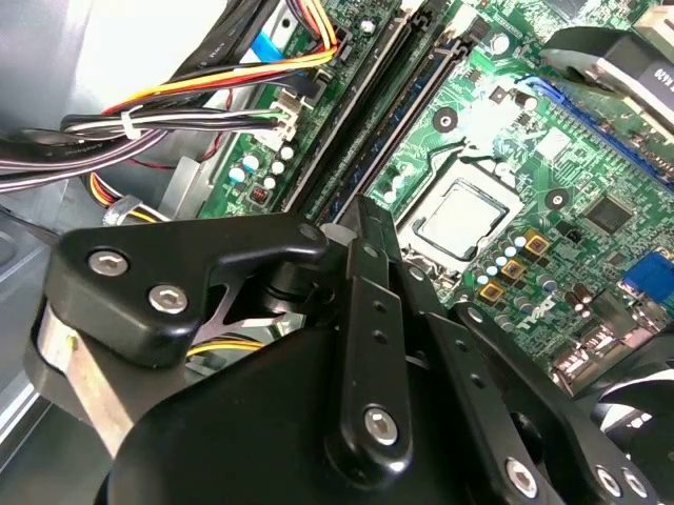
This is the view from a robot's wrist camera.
| depth reading for point <350, 241> | 13.2cm |
| distance camera to point <452, 149> | 20.2cm |
| farther object (point <576, 24> | point <138, 128>) | Point <576, 24> |
| direct distance point <576, 24>–point <138, 128> | 18.4cm |
| farthest of point <473, 436> and point <38, 417> | Point <38, 417> |
| point <594, 17> camera depth | 17.5cm |
| Euclidean distance point <473, 436> to point <38, 417> | 21.3cm |
